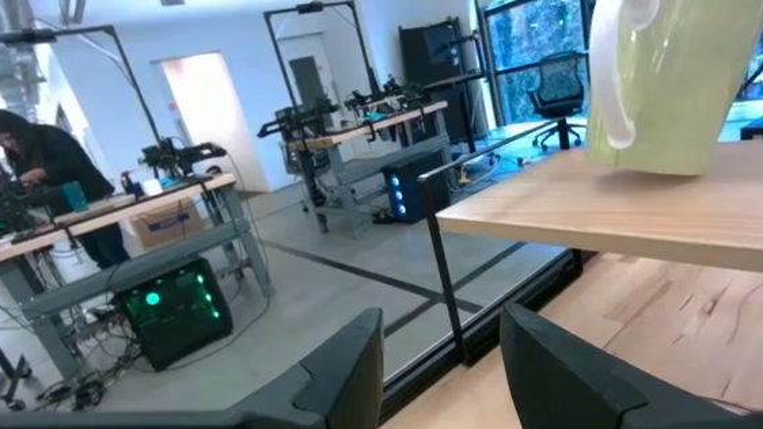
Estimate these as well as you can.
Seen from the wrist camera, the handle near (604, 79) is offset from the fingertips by twelve centimetres right.
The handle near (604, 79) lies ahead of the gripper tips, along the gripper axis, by twenty centimetres.
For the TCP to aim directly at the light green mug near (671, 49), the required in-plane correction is fifteen centimetres right and eight centimetres up.
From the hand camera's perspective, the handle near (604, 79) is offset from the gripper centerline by six centimetres up.
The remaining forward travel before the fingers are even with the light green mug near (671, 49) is eighteen centimetres.
